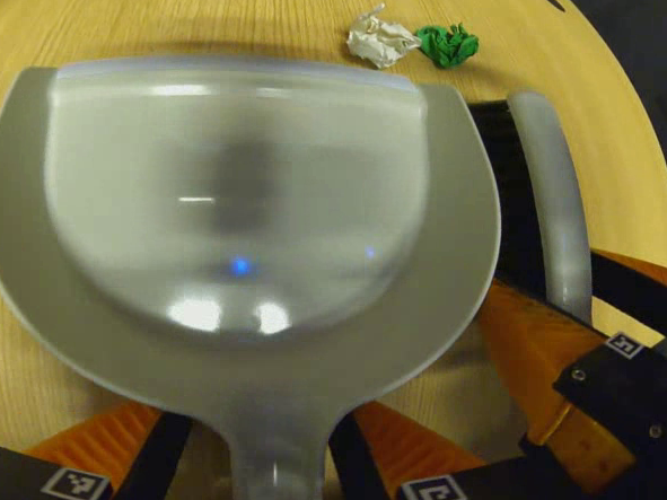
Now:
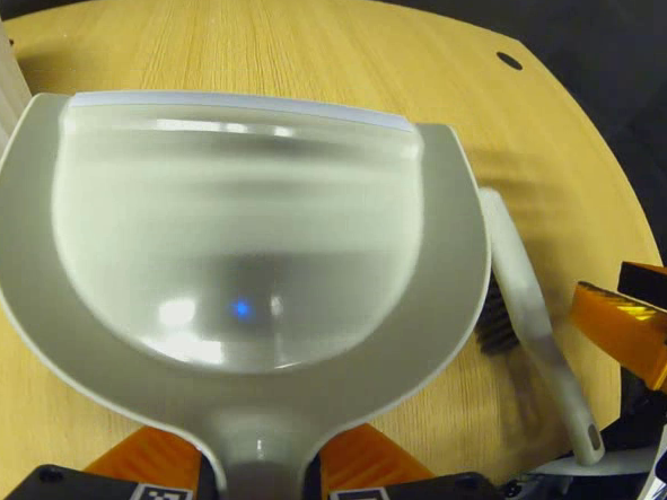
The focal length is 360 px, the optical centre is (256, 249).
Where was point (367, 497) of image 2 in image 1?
on the gripper
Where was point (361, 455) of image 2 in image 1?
on the gripper
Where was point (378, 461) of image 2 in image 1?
on the gripper
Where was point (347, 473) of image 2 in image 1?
on the gripper
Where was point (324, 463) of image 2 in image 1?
on the gripper
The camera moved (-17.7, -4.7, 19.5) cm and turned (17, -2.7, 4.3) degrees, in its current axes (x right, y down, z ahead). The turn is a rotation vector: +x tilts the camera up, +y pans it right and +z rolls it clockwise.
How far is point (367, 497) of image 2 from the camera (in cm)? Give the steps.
Same point in image 1: it moves with the camera, so can't triangulate
Depth by eye ≈ 6.4 cm
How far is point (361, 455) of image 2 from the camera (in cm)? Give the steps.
Same point in image 1: it moves with the camera, so can't triangulate
Depth by eye ≈ 8.8 cm
